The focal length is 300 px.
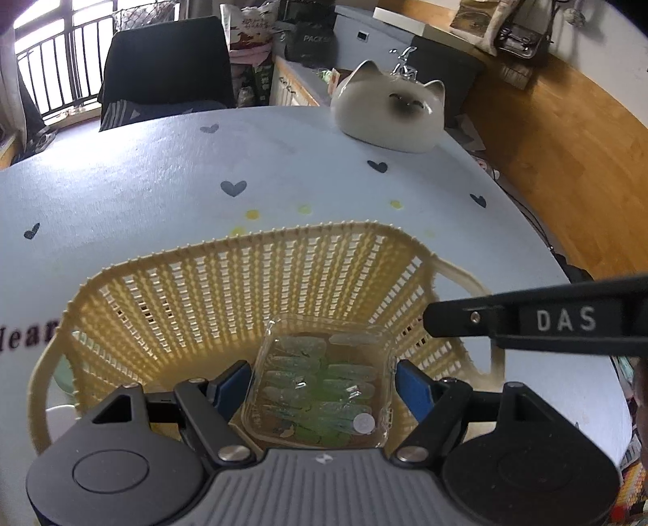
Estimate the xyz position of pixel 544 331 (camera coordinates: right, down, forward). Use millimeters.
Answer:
(69, 11, 76)

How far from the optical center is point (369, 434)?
0.418 ft

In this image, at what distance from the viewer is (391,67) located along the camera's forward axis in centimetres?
83.4

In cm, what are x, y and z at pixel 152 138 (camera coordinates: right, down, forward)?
(-23.6, -21.6, 32.7)

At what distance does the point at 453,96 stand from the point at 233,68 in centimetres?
133.6

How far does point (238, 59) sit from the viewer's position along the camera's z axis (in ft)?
4.353

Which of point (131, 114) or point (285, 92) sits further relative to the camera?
point (285, 92)

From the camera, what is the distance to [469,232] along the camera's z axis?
0.331 meters

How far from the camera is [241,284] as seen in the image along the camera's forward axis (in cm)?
15.8

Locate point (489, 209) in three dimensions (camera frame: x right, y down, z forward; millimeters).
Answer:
(237, -122, 374)

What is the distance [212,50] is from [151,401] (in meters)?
1.113

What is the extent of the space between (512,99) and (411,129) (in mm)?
827

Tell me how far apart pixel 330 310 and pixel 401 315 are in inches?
1.85

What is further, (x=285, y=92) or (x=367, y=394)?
(x=285, y=92)

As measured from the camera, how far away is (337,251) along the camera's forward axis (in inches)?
6.51

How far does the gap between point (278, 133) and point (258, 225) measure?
18.7 cm

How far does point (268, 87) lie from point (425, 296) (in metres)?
1.984

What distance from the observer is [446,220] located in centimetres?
33.3

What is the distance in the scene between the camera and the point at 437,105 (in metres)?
0.353

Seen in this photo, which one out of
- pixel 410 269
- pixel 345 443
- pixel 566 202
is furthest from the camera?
pixel 566 202

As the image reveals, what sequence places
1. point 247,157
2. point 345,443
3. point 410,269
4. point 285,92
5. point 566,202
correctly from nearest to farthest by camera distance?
point 345,443 → point 410,269 → point 247,157 → point 566,202 → point 285,92

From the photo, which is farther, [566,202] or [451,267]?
[566,202]

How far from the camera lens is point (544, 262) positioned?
1.124 feet
